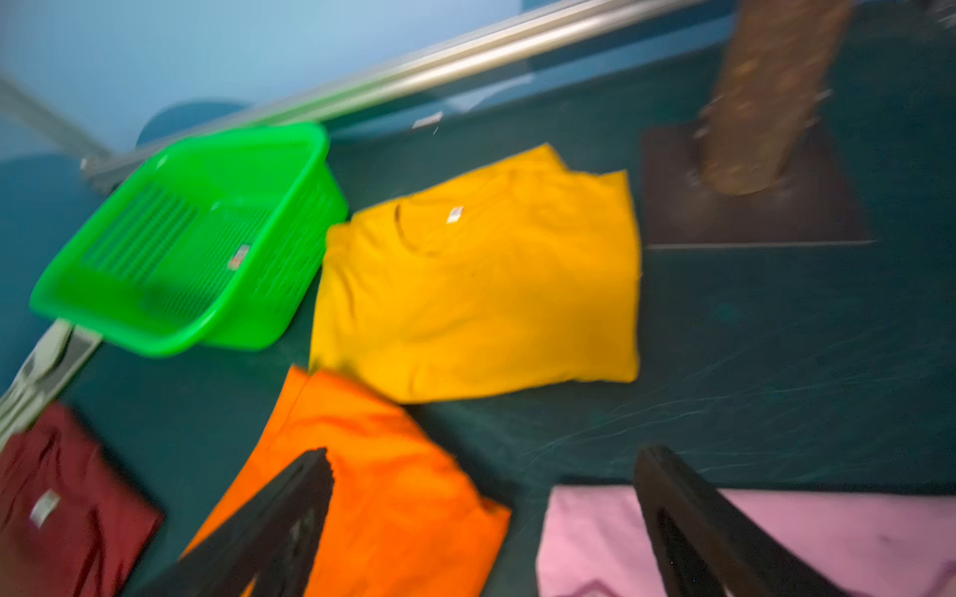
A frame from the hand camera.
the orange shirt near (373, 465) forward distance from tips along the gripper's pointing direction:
11.2 centimeters
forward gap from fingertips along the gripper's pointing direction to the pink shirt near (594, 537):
6.0 centimeters
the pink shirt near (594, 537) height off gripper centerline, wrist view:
down by 13.4 centimeters
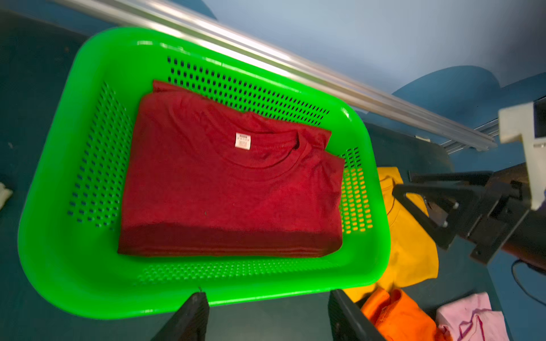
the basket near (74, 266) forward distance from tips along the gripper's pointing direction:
3.6 centimeters
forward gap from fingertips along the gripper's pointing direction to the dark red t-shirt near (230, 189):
16.2 centimeters
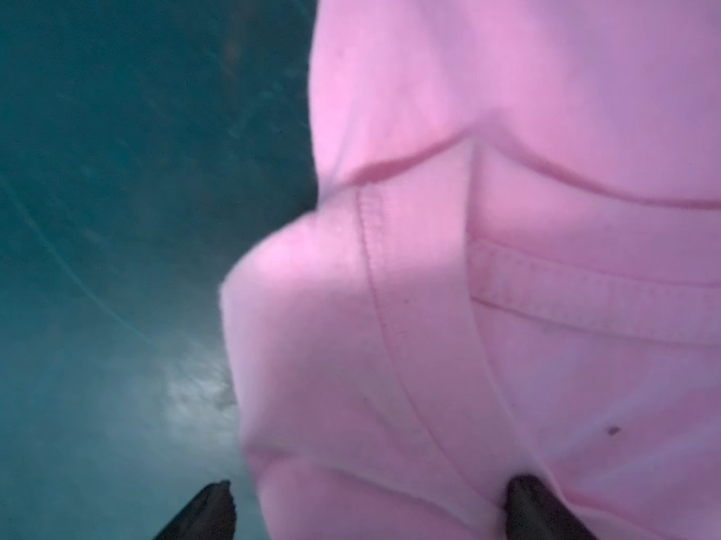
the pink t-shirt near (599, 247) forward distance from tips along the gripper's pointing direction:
1.7 centimeters
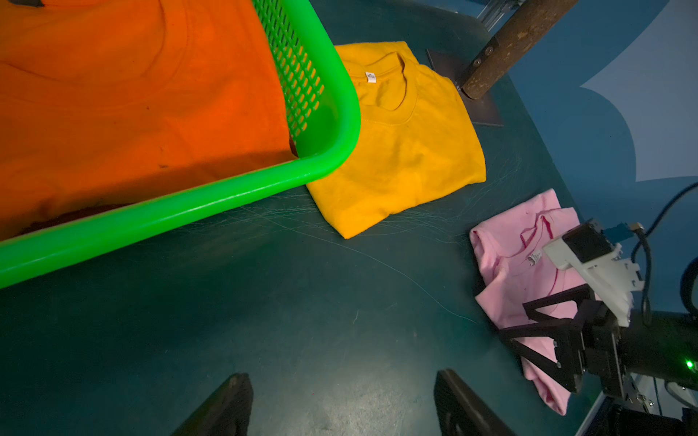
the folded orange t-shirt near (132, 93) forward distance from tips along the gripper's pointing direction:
15.0 centimeters
